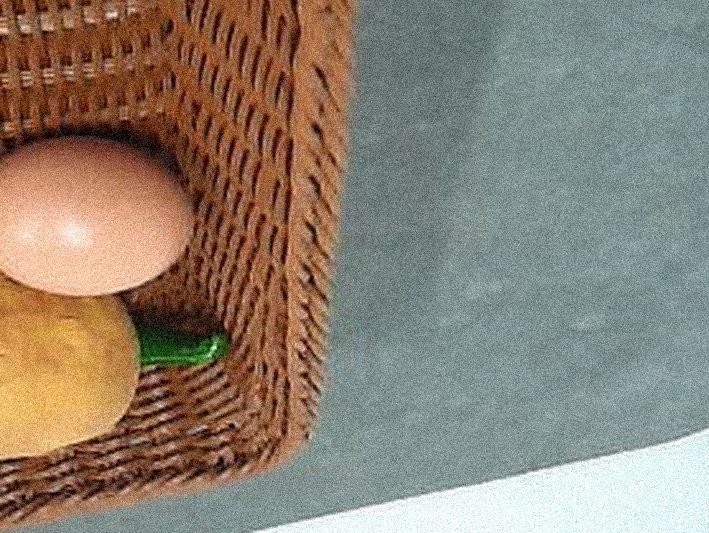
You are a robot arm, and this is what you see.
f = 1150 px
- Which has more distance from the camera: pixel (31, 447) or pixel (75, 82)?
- Pixel (31, 447) is deeper.
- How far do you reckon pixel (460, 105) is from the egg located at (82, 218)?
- roughly 133 millimetres
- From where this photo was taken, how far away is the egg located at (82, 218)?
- Depth: 297 millimetres.
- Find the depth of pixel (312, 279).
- Maybe 317 millimetres.
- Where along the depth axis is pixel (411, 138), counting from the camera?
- The depth is 380 millimetres.
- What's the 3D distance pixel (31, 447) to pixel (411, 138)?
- Around 153 millimetres.
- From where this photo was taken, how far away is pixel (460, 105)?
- I'd estimate 370 millimetres.
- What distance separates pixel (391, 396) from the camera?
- 579 millimetres from the camera.
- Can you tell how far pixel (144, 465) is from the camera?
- The depth is 431 millimetres.
